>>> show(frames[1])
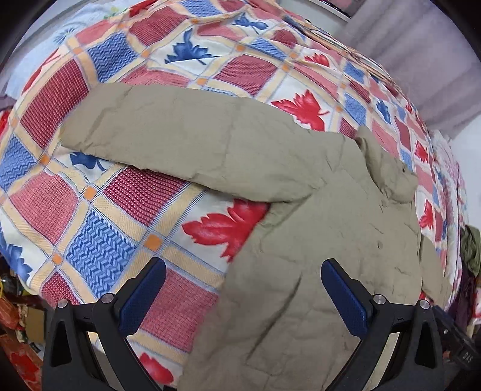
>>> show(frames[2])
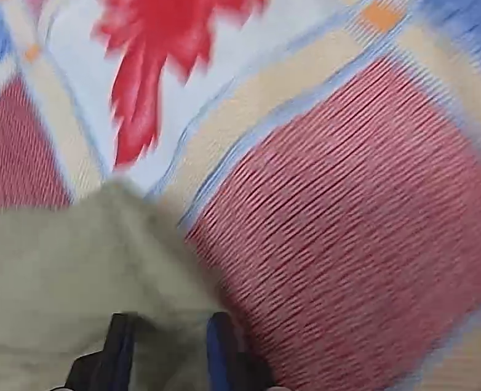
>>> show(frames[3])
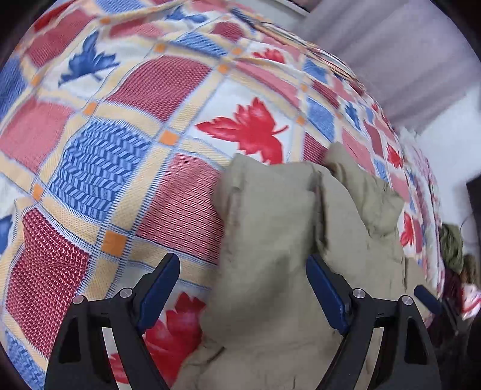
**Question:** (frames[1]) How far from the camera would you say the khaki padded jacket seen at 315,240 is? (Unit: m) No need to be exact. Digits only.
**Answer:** 0.24

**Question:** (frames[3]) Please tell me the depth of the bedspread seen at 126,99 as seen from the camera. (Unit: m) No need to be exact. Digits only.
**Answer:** 0.16

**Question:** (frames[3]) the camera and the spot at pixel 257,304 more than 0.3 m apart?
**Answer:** No.

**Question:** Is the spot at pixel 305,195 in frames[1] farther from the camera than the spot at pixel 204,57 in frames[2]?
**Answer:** Yes.

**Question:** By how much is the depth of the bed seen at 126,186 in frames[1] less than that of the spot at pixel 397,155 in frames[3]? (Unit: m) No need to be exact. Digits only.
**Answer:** 0.35

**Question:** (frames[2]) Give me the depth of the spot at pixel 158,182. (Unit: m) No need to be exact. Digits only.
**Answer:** 0.18

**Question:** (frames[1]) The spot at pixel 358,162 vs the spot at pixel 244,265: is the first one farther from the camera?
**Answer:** Yes.

